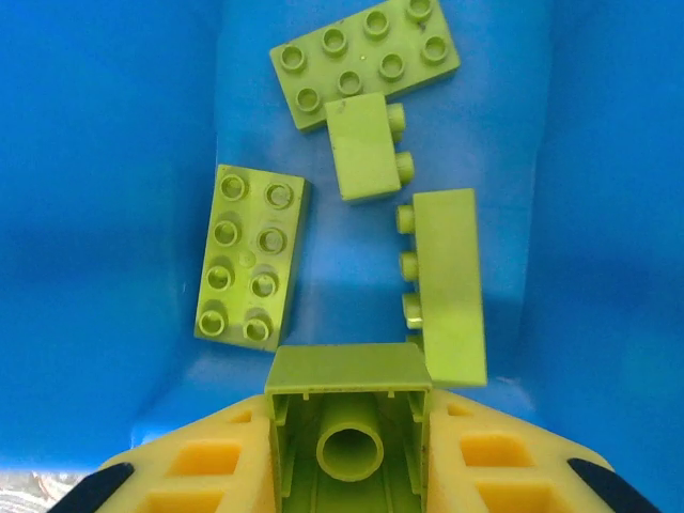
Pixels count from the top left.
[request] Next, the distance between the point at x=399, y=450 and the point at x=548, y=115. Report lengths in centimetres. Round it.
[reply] 13 centimetres
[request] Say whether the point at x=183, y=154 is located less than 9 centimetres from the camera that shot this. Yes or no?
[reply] no
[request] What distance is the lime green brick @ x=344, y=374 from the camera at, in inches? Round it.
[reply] 3 inches
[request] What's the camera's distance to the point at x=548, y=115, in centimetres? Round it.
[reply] 15 centimetres
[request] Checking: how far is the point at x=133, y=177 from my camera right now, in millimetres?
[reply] 118 millimetres
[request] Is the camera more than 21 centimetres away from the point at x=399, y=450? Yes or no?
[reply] no
